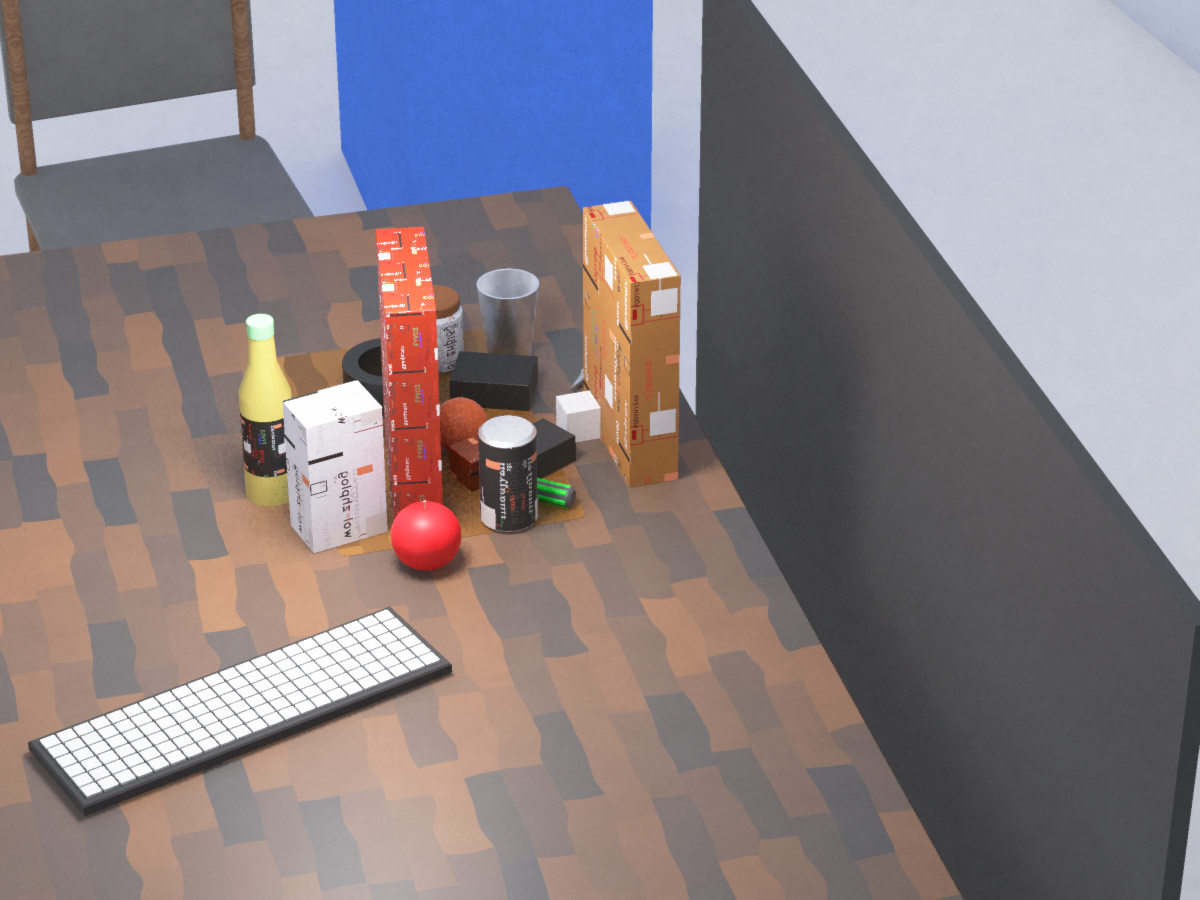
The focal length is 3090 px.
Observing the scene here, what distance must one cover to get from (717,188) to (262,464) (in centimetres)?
95.8

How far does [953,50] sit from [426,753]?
12.509ft

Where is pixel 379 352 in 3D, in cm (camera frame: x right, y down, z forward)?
(-27.2, -12.0, 380.5)

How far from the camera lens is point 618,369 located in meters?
3.582

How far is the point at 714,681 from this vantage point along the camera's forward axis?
10.818 feet

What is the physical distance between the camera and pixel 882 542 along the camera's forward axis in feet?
12.267

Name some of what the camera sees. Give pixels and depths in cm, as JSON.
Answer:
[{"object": "keyboard", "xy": [237, 710], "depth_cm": 322.7}]

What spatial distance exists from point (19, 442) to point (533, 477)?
2.135 feet

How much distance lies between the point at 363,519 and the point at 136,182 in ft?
5.960

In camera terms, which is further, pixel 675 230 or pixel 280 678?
pixel 675 230

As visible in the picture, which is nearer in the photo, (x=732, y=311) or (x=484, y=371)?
(x=484, y=371)

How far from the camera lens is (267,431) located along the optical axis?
139.06 inches

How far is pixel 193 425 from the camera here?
3737mm

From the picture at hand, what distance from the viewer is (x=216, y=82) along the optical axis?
524.7cm

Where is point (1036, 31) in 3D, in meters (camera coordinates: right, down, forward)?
(0.958, -0.918, 6.775)

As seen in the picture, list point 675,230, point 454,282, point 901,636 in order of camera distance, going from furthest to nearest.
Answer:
point 675,230 → point 454,282 → point 901,636

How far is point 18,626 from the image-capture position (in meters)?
3.385

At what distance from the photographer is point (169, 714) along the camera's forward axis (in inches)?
127.03
